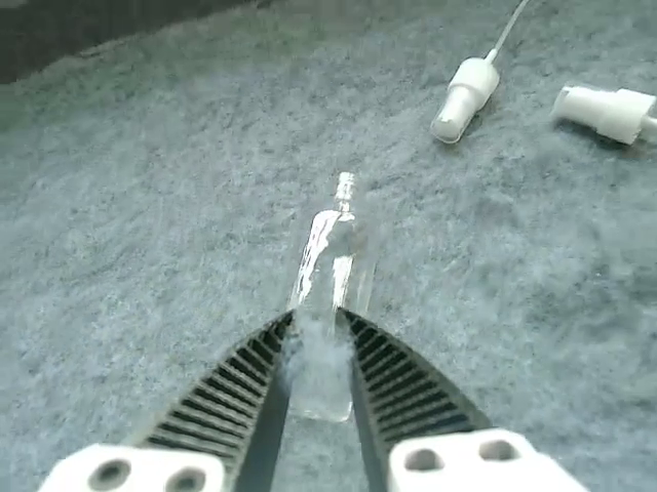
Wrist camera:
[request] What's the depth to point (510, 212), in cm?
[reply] 22.9 centimetres
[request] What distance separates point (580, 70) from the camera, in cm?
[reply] 25.6 centimetres
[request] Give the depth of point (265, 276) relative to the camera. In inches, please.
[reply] 9.6 inches
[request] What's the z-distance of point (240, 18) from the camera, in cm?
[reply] 34.2 centimetres
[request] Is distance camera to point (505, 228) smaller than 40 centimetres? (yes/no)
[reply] Yes
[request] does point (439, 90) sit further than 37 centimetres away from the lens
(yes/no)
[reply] No
